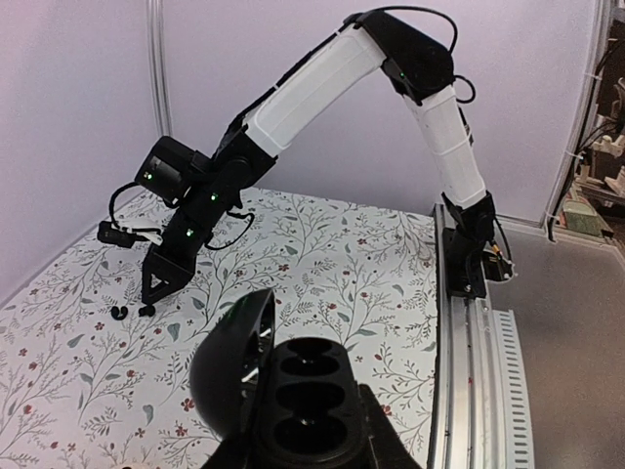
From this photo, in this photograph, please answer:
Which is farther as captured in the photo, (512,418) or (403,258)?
(403,258)

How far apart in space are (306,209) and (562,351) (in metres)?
0.564

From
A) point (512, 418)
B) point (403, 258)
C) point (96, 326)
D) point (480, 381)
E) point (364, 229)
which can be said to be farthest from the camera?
point (364, 229)

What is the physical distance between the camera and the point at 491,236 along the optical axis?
0.492 metres

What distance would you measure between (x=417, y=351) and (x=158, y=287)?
372 millimetres

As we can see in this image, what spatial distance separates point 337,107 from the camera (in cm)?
70.4

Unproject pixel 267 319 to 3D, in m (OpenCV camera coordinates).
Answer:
(-0.014, 0.029, 0.103)

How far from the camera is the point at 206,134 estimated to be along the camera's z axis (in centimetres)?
83.6

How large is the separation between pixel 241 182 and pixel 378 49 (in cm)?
21.5

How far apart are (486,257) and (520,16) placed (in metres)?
0.496

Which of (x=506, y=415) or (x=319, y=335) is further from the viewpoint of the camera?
(x=319, y=335)

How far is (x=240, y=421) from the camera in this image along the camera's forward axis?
6.6 centimetres

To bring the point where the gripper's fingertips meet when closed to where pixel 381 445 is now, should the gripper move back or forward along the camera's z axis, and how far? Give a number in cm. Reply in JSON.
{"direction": "back", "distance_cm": 3.3}

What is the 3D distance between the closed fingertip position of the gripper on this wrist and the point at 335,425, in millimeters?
27

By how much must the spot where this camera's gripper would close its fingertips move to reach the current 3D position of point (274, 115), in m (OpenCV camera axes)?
(-0.038, -0.177, 0.258)

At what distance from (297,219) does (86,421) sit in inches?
20.67

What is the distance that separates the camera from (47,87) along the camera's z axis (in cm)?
46.9

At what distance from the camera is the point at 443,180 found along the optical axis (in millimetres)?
451

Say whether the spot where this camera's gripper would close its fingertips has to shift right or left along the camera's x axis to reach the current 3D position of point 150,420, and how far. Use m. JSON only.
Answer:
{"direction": "left", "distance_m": 0.182}

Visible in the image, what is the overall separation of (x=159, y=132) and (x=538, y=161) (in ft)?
3.175

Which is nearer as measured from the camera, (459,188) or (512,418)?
(512,418)

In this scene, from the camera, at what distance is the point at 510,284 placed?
20.41 inches

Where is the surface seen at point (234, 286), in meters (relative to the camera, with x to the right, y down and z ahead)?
(-0.117, 0.089, 0.509)

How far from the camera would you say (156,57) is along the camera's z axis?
0.733 meters

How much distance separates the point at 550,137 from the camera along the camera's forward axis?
58.2cm

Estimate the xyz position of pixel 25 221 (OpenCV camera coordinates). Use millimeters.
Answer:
(-547, -17, 482)

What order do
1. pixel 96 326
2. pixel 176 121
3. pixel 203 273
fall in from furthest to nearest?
pixel 176 121, pixel 203 273, pixel 96 326
